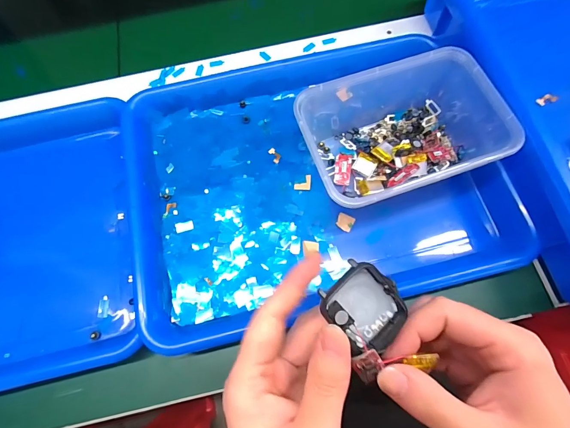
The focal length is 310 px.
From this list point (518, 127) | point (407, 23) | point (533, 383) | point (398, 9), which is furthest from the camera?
point (398, 9)

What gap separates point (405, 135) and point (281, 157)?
121mm

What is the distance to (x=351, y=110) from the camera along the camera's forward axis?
32.6 cm

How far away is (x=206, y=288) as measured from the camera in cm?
26.4

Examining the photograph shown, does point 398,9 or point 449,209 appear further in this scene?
point 398,9

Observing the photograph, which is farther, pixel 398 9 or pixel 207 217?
pixel 398 9

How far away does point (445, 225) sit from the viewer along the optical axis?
288mm

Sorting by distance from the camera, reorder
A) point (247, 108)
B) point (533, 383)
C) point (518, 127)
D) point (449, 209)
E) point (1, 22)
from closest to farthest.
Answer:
1. point (533, 383)
2. point (518, 127)
3. point (449, 209)
4. point (247, 108)
5. point (1, 22)

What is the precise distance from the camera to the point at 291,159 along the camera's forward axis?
0.304 metres

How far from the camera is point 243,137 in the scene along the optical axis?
31.2 centimetres

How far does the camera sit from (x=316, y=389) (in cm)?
14.9

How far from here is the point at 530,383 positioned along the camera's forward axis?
0.497ft

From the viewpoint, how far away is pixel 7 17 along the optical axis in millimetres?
1640

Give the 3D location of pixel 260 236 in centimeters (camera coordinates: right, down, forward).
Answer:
(-2.2, 2.0, 27.8)

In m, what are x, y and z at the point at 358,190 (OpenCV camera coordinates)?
(0.068, -0.022, 0.288)

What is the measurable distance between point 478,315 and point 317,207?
0.154 meters

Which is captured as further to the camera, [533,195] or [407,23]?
[407,23]

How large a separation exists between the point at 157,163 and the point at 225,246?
0.112 m

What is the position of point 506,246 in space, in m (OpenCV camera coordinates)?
(0.185, 0.027, 0.259)

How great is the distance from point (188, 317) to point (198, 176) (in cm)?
12.9

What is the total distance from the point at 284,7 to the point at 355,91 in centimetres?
24.9

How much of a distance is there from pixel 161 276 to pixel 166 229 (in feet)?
0.143

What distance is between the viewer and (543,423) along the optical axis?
0.146 metres
